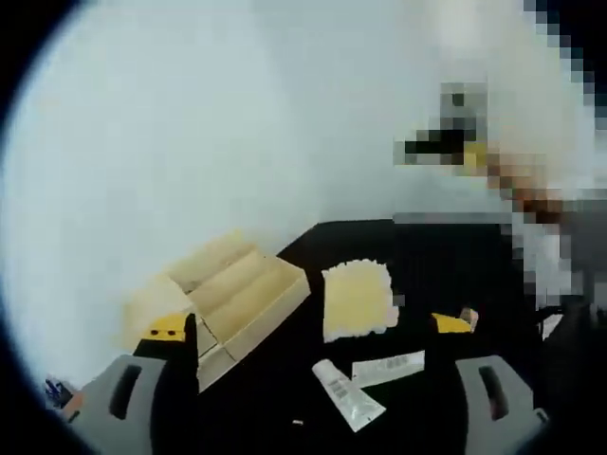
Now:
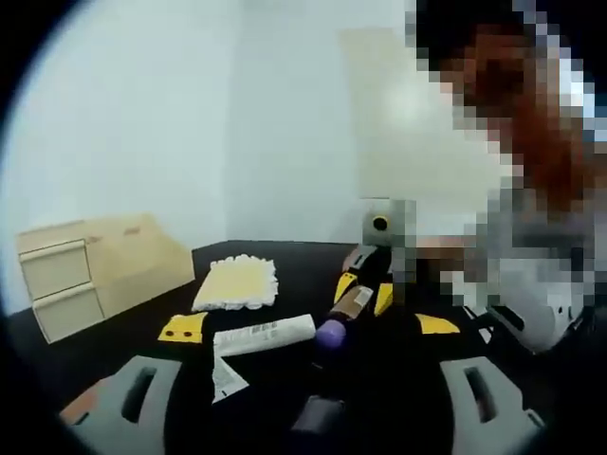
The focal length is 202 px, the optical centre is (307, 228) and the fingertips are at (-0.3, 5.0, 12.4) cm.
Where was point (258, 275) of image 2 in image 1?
[375, 287]
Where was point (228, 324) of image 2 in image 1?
[360, 353]
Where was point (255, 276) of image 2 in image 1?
[373, 288]
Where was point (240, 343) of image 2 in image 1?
[378, 377]
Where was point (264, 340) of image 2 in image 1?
[398, 374]
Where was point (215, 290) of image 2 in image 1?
[340, 316]
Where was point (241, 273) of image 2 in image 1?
[357, 285]
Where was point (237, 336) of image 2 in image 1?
[374, 369]
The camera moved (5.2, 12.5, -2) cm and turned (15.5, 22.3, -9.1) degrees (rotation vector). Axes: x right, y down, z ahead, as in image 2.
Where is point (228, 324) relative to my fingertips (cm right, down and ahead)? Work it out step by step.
In image 1: (360, 353)
Lens distortion: too large to triangulate
Depth by eye ≈ 20.9 cm
Right of the camera ≈ -9.6 cm
Down from the camera ≈ 11.6 cm
Offset = (right, down, depth) − fingertips = (-9.6, 11.6, 20.9) − (-0.3, 5.0, 12.4) = (-9.3, 6.6, 8.5) cm
If I closed now, would that point be between the fingertips? no
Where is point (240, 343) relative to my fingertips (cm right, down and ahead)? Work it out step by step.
In image 1: (378, 377)
Lens distortion: too large to triangulate
Depth by eye ≈ 16.7 cm
Right of the camera ≈ -6.6 cm
Down from the camera ≈ 11.3 cm
Offset = (right, down, depth) − fingertips = (-6.6, 11.3, 16.7) − (-0.3, 5.0, 12.4) = (-6.3, 6.3, 4.3) cm
If I closed now, would that point be between the fingertips? no
